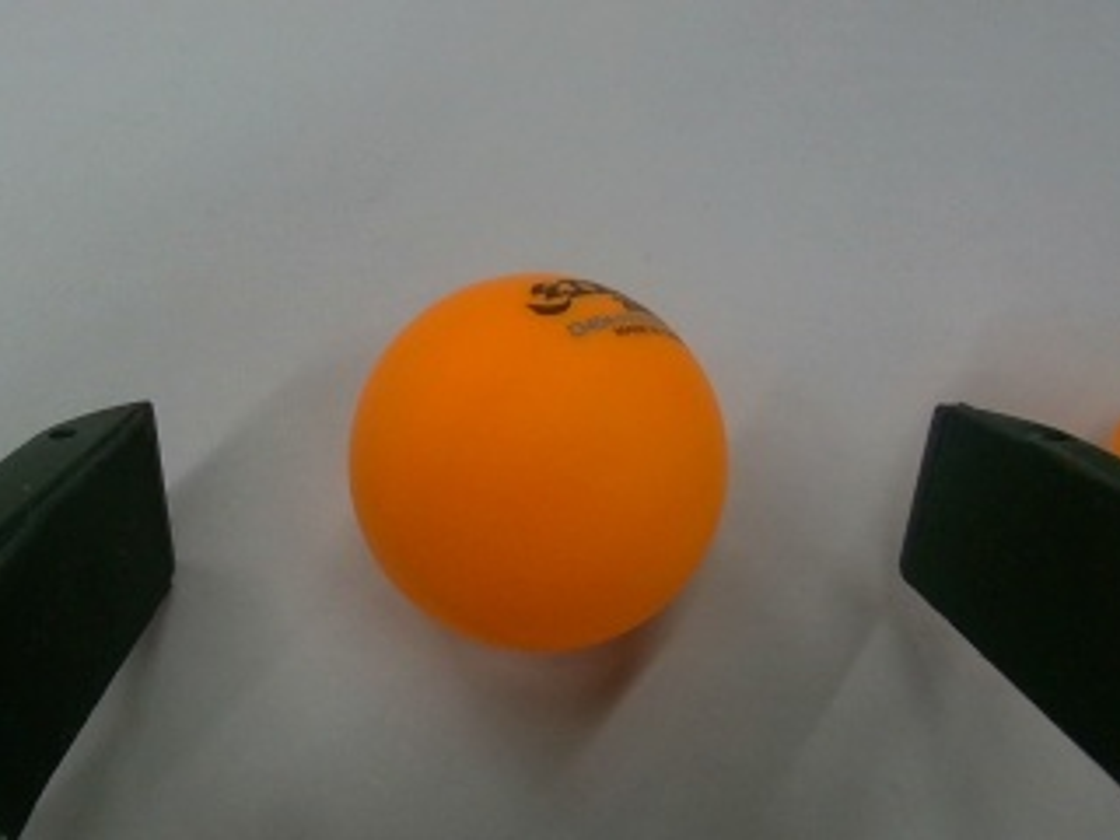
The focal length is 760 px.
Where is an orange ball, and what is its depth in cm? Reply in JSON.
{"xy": [540, 446], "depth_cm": 6.8}
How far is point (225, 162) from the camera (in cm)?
12.6
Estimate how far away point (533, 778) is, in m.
0.09
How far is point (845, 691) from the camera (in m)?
0.09
